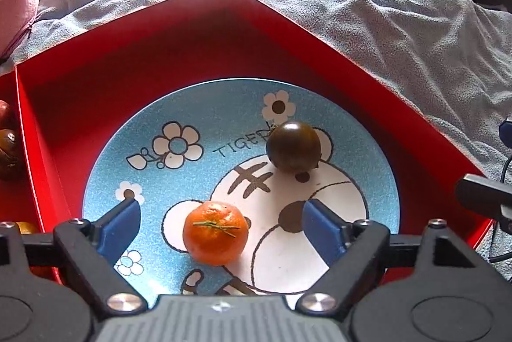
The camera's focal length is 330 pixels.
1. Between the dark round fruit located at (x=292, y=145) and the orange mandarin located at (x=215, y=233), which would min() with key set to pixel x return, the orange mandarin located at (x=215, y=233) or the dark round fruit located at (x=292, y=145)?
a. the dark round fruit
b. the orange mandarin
b.
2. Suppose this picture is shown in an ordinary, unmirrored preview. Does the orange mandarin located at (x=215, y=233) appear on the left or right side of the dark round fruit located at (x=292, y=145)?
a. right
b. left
b.
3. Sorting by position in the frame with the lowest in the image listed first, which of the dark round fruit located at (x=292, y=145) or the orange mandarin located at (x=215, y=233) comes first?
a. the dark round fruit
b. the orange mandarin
b.
